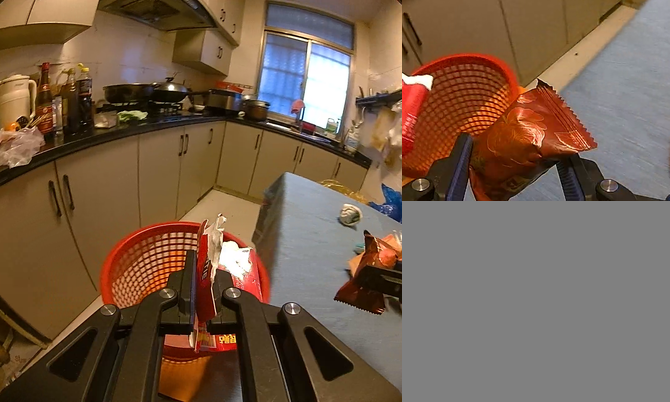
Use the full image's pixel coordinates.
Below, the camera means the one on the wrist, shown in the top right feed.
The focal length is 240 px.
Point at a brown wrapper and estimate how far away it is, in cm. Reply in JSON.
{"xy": [524, 142], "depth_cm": 9.2}
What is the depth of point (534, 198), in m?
0.192
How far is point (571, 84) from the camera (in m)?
0.282
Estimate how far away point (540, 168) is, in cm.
9.3
